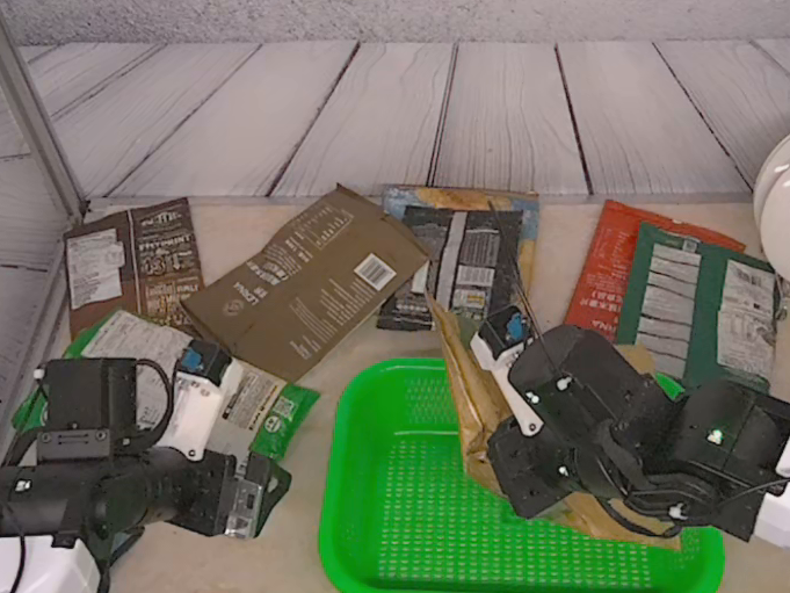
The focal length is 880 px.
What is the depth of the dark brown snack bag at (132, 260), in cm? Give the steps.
Edges: (64, 274), (199, 247)
True size ≈ 17.2 cm
Size in the image = √((199 - 64)² + (274 - 247)²) = 138 px
Distance = focal length · true size / size in the image = 880 · 17.2 / 138 = 109.7 cm
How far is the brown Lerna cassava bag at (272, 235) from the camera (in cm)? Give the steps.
Edges: (205, 288), (340, 182)
True size ≈ 23.0 cm
Size in the image = √((340 - 205)² + (288 - 182)²) = 172 px
Distance = focal length · true size / size in the image = 880 · 23.0 / 172 = 117.7 cm
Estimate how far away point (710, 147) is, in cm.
120.4
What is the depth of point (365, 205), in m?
1.170
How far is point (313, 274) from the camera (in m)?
1.123
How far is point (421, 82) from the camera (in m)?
1.121
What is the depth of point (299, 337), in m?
1.063
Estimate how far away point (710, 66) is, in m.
1.098
